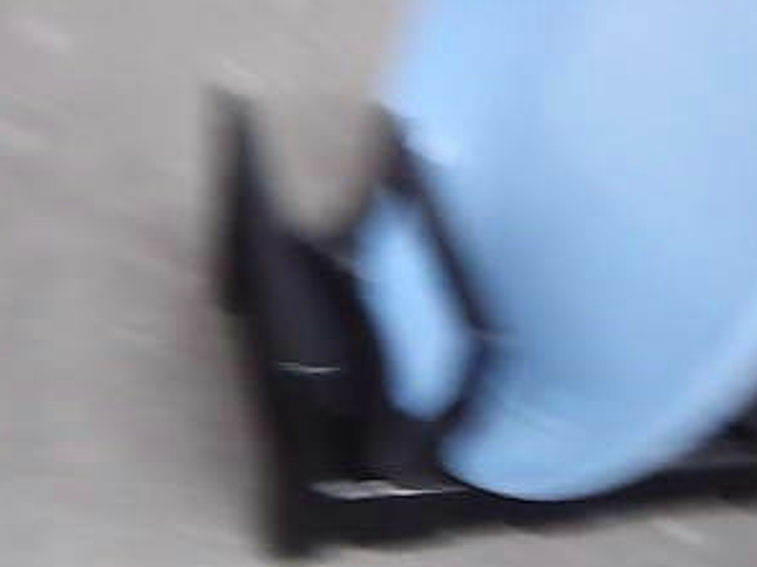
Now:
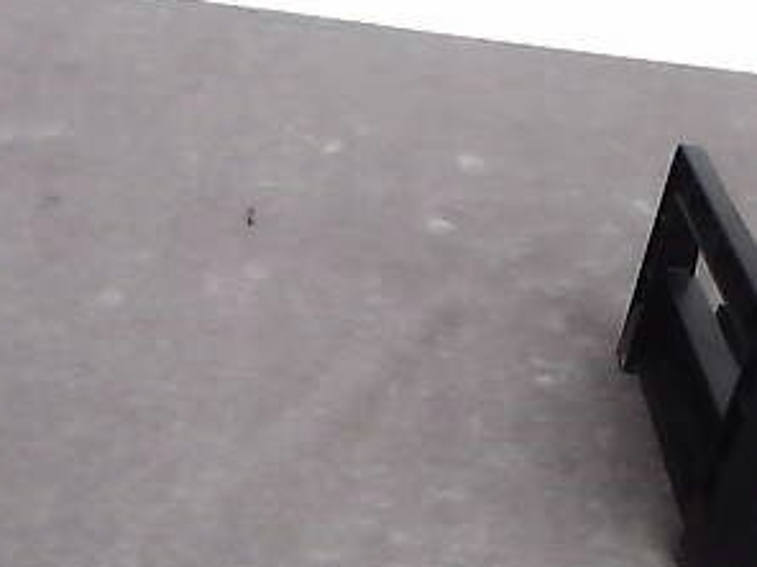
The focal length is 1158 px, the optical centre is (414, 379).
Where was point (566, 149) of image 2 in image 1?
[158, 3]
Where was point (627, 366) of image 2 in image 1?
[226, 306]
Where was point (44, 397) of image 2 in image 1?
out of view
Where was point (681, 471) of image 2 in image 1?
[268, 440]
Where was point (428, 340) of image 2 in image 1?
[8, 309]
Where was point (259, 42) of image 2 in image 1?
out of view
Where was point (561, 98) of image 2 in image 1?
out of view
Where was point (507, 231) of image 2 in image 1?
[94, 136]
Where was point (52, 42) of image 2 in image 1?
out of view
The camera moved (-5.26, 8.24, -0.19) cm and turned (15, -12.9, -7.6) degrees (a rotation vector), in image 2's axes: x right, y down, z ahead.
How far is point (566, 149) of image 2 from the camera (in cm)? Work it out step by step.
Match in image 1: (158, 3)
Lens distortion: small
With the camera's turn undone = (158, 3) rotated by (-15, 12.9, 7.6) degrees = (458, 312)
Shift in y = 312 - 149 = 163 px
Pixels from centre = 312 - 379 = -67 px
Depth = (focal length · move down - pixels from centre · move ahead) / shift = (1158 · 8.24 - (-67) · (-0.19)) / 163 = (9541.92 - 12.73) / 163 = 9529.19 / 163 = 58.5 cm
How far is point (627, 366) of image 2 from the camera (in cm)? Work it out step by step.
Match in image 1: (226, 306)
Lens distortion: small
With the camera's turn undone = (226, 306) rotated by (-15, 12.9, 7.6) degrees = (479, 605)
Shift in y = 605 - 366 = 239 px
Pixels from centre = 605 - 379 = 226 px
Depth = (focal length · move down - pixels from centre · move ahead) / shift = (1158 · 8.24 - 226 · (-0.19)) / 239 = (9541.92 - (-42.94)) / 239 = 9584.86 / 239 = 40.1 cm
